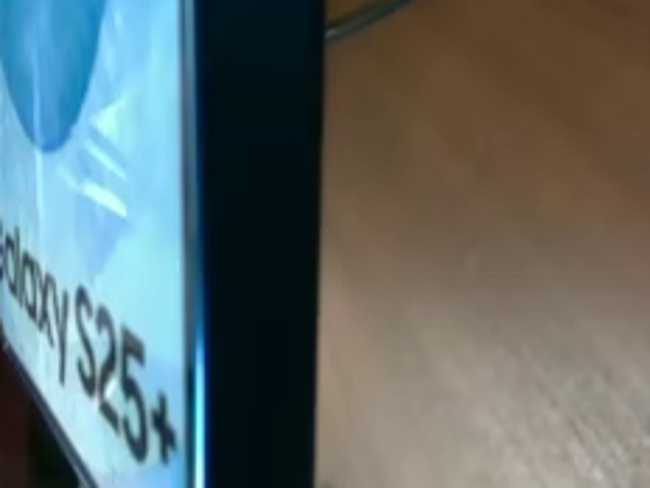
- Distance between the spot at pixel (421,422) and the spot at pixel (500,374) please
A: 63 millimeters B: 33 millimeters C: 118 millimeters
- A
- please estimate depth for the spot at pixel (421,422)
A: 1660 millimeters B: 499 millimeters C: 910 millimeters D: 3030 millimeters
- B
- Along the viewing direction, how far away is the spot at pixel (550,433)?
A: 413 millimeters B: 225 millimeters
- A
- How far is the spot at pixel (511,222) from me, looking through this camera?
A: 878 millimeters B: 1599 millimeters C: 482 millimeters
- C
